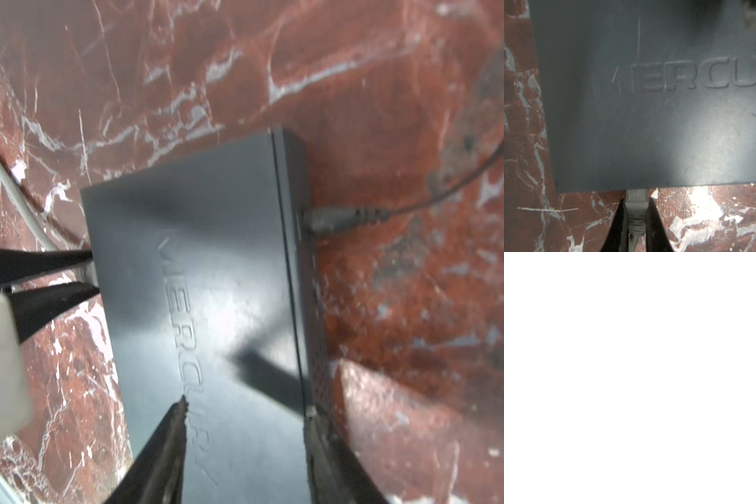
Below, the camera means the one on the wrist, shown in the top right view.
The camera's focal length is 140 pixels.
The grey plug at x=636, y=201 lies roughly two centimetres from the fingertips.
